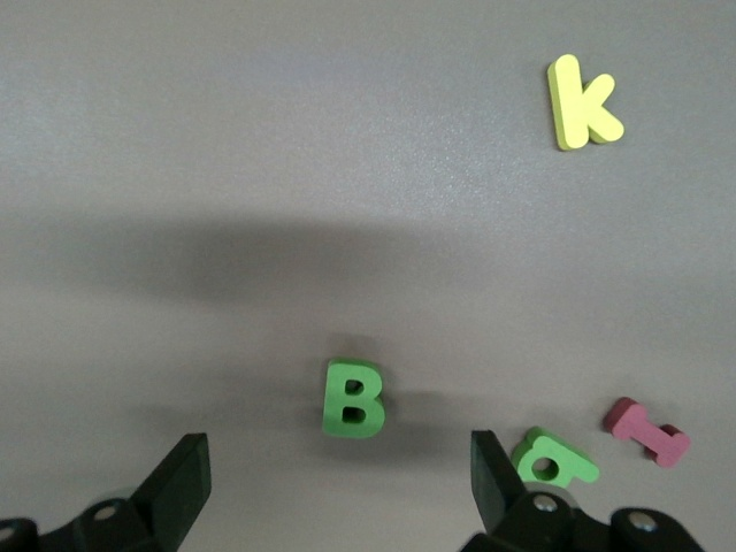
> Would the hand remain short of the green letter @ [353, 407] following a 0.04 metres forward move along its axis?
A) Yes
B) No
B
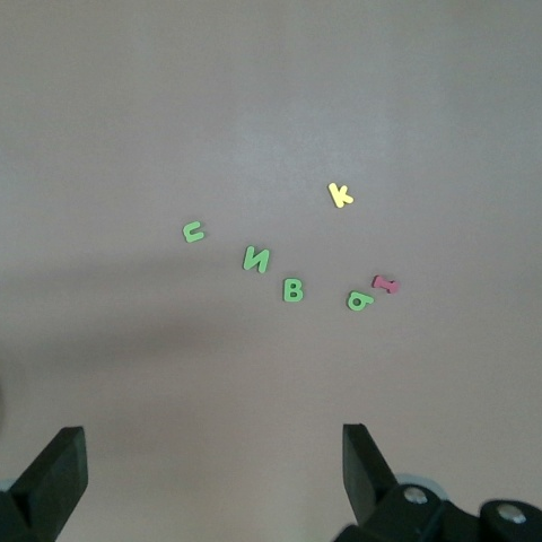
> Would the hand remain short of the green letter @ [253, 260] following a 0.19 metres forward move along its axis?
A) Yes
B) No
A
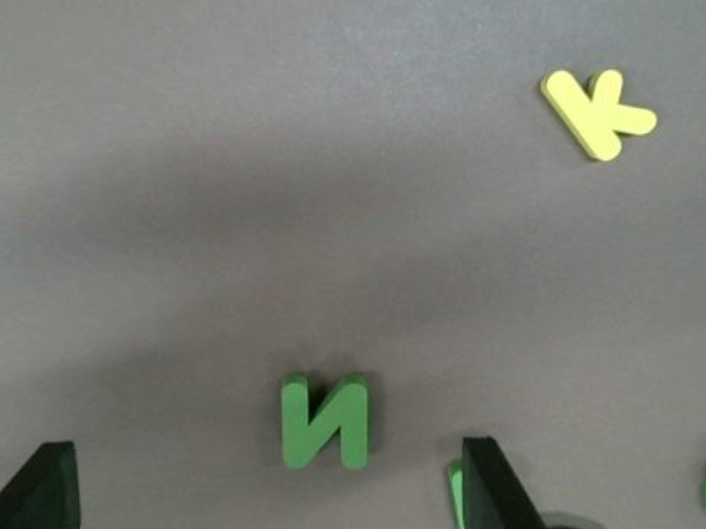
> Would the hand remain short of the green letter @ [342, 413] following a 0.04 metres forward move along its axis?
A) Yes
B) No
A
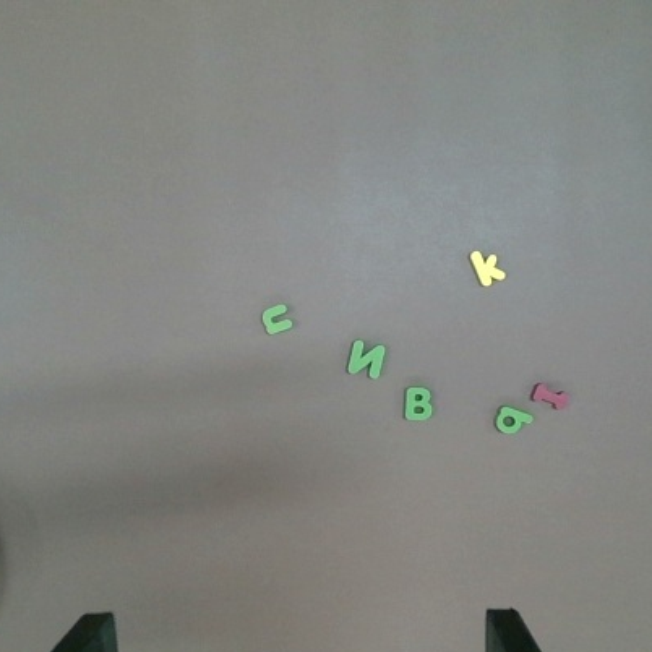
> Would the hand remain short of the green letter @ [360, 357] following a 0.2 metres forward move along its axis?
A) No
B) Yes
B
